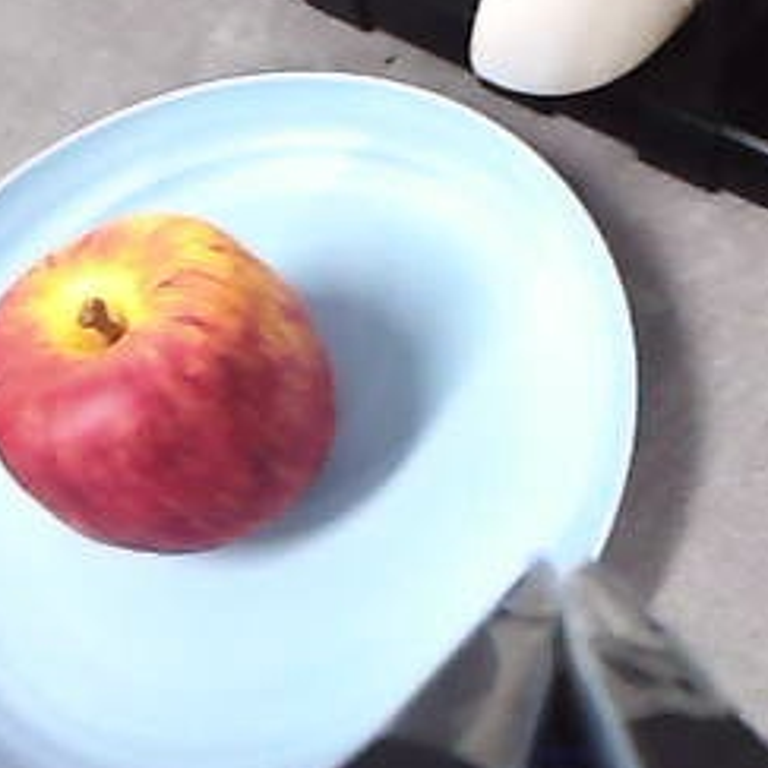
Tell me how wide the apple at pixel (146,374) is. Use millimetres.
68 millimetres
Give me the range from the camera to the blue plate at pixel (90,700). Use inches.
12.7 inches
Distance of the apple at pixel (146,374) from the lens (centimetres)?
28.5 centimetres
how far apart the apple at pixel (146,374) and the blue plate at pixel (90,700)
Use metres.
0.088 metres
